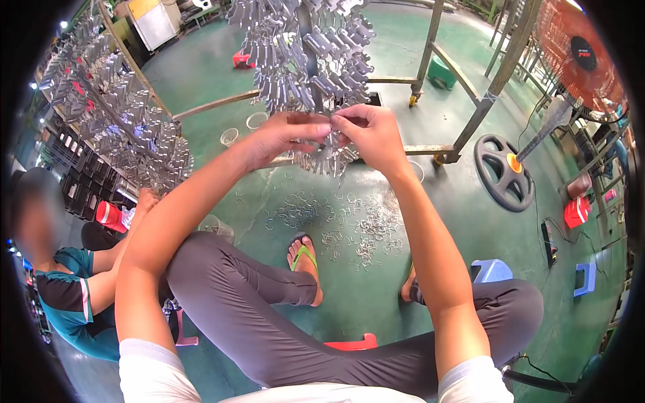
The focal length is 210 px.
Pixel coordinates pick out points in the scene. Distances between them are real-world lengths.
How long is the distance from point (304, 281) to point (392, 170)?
43.2cm

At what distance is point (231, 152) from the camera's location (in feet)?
0.882

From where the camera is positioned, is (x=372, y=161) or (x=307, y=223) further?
(x=307, y=223)

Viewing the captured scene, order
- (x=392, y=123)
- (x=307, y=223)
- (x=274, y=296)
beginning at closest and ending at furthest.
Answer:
(x=392, y=123) → (x=274, y=296) → (x=307, y=223)

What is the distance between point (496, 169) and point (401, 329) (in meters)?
0.946

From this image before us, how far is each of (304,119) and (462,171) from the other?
87.8 cm

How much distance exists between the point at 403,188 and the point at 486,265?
64.1cm

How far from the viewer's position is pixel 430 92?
1.048 meters

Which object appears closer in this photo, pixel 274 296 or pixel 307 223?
pixel 274 296

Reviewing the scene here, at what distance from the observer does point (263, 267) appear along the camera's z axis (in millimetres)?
439

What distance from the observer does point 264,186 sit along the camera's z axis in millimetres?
878

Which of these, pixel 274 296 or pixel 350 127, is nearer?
pixel 350 127

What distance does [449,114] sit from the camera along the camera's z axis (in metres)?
0.985

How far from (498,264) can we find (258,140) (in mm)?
842

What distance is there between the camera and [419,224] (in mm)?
271

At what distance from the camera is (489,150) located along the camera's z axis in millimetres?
874

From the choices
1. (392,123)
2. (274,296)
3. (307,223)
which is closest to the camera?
(392,123)

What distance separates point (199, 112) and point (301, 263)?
1.010 meters

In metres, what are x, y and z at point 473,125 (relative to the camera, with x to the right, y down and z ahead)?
(0.530, -0.265, 0.566)

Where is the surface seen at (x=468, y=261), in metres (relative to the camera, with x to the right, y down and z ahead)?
(0.590, 0.257, 0.680)

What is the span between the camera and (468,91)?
1.717ft

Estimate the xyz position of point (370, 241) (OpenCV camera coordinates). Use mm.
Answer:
(169, 158, 756)

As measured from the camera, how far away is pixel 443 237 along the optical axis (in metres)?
0.255
